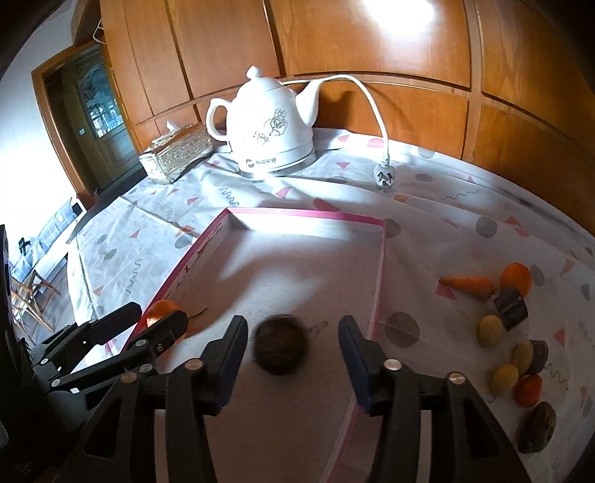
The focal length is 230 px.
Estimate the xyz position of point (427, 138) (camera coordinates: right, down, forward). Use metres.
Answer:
(0.243, -0.214, 0.315)

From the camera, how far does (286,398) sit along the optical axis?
0.458 feet

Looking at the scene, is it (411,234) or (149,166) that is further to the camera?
(149,166)

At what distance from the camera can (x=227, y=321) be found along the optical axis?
7.52 inches

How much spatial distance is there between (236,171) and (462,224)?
0.396m

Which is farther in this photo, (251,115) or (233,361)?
(251,115)

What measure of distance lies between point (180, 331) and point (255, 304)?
7.5cm

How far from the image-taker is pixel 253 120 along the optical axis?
305 mm

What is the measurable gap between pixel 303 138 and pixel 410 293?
0.295 metres

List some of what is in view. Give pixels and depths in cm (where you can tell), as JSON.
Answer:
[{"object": "carrot", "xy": [469, 285], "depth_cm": 16.5}, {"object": "shallow pink-rimmed tray", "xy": [305, 214], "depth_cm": 23.9}, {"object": "dark brown round fruit", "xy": [281, 348], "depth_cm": 14.7}, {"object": "tangerine", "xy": [162, 312]}]

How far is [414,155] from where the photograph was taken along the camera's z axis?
0.322m

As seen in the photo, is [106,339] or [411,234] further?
[411,234]

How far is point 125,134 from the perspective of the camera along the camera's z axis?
8.616 feet

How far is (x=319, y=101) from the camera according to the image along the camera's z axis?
384mm

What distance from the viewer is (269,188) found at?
337 mm

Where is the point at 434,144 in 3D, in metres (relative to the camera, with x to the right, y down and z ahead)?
(0.255, -0.205, 0.315)

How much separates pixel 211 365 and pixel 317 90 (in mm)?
382

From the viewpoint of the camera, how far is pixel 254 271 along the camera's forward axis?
8.92 inches
